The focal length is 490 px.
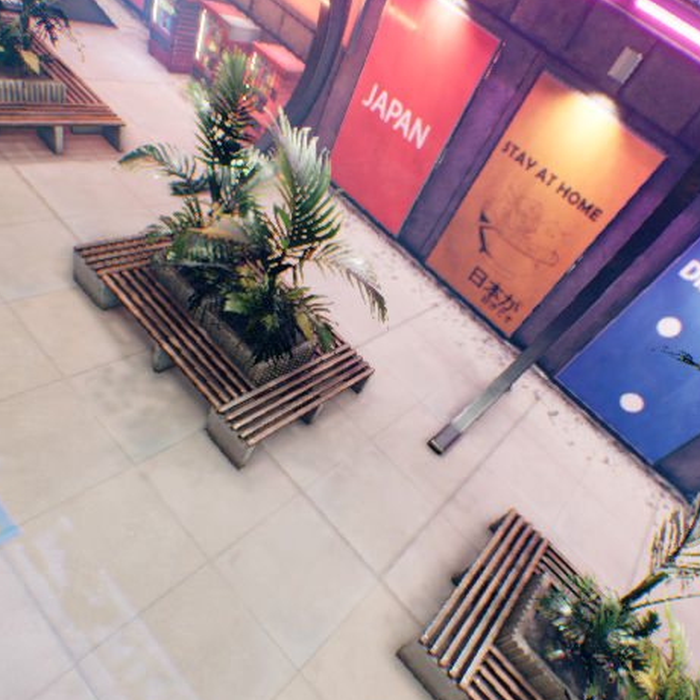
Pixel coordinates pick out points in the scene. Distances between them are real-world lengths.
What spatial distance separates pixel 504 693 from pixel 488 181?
8781 mm

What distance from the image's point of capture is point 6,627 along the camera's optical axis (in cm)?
438

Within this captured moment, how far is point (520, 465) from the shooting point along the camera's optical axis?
8.49 metres

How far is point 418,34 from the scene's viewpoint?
10008 millimetres

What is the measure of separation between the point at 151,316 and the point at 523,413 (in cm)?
700

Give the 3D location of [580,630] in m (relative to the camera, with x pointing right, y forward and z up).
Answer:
(2.62, 5.23, -3.20)

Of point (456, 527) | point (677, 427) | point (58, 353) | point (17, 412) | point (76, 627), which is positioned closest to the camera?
point (76, 627)

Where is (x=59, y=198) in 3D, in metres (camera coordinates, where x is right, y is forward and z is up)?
(-4.92, 8.60, 2.54)

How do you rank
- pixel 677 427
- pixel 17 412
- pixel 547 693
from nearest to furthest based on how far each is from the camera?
pixel 547 693 → pixel 17 412 → pixel 677 427

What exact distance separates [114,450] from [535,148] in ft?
28.6

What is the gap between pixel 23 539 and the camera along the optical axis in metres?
4.91

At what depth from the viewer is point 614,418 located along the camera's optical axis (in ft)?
32.3

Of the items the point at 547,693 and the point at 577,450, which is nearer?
the point at 547,693

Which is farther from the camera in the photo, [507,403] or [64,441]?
[507,403]

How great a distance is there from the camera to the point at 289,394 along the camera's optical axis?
675 cm

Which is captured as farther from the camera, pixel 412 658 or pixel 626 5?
pixel 626 5

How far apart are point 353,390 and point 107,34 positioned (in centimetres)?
1248

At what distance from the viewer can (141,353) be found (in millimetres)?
7047

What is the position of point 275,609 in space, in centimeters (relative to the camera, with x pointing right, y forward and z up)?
(-83, 532, -294)

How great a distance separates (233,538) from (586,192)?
27.3 feet

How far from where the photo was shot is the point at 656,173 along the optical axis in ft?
27.2

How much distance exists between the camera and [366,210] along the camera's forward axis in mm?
12142

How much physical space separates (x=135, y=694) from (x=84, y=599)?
1041 mm
